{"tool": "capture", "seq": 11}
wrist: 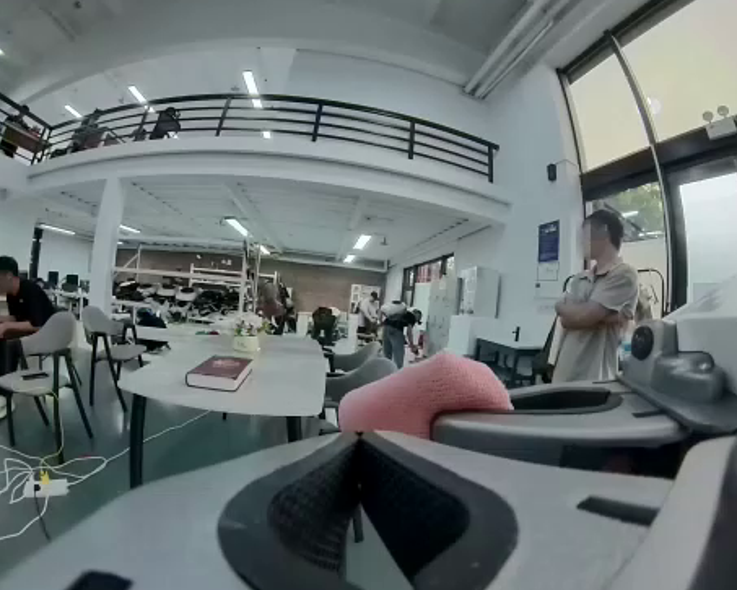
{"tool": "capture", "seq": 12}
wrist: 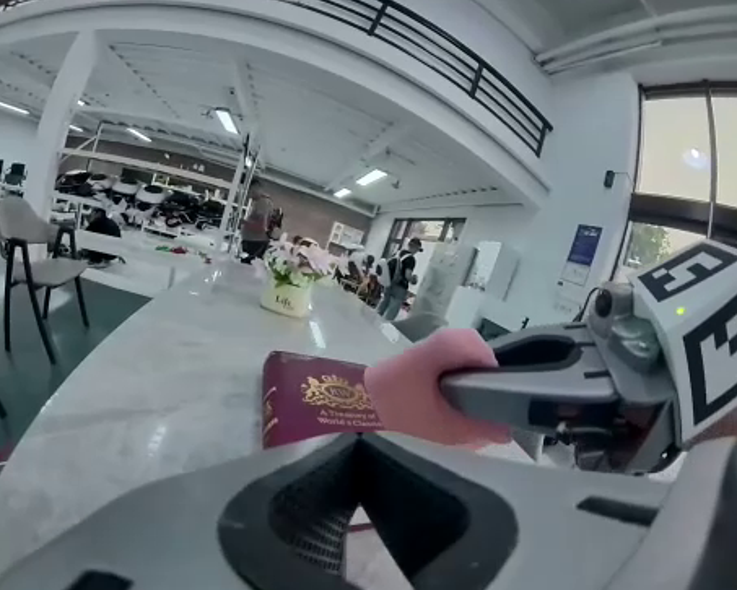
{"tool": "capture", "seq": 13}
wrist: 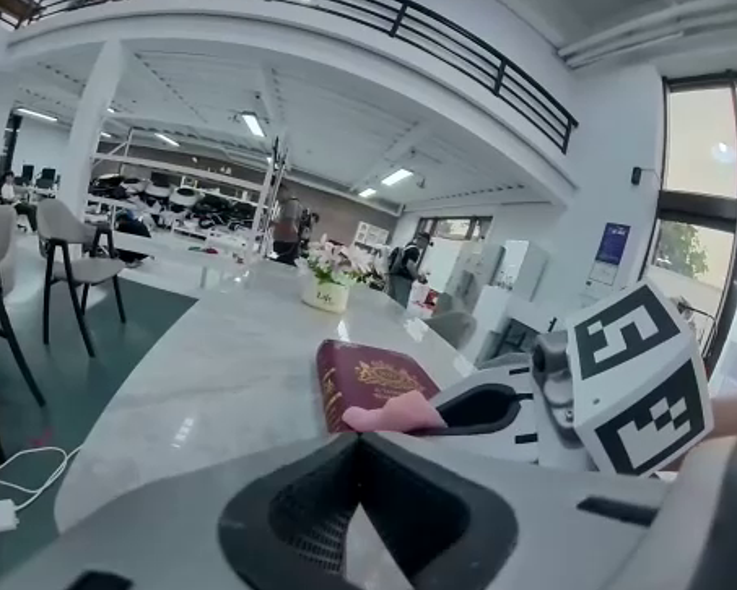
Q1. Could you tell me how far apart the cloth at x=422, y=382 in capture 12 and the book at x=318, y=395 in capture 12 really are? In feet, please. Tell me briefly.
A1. Around 0.5 feet, point to point.

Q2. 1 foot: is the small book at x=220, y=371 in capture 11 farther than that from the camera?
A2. yes

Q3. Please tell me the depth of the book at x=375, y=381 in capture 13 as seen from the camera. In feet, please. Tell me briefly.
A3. Close to 1.0 feet.

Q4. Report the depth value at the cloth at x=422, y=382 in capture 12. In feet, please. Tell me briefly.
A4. About 0.5 feet from the camera.

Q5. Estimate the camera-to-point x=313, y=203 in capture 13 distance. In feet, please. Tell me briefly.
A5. Roughly 15.6 feet from the viewpoint.

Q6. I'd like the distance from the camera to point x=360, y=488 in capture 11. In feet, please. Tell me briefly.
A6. The depth is 0.3 feet.

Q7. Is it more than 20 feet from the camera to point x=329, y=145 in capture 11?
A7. no

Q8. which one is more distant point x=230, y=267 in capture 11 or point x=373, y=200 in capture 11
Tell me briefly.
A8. It's point x=230, y=267 in capture 11.

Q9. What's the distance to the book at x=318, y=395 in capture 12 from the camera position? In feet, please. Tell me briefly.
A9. I'd say 0.8 feet.

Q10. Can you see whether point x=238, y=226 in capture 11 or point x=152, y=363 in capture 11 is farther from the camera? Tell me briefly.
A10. My answer is point x=238, y=226 in capture 11.

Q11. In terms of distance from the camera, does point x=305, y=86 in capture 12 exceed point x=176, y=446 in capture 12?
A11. yes

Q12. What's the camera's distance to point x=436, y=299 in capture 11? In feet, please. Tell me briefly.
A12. The camera is 13.6 feet from point x=436, y=299 in capture 11.

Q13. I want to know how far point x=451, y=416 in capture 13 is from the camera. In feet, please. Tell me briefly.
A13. The camera is 0.6 feet from point x=451, y=416 in capture 13.

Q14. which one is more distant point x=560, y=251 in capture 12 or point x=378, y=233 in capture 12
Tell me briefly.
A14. point x=378, y=233 in capture 12

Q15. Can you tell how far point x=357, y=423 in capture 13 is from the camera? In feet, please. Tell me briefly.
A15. Its depth is about 0.6 feet.

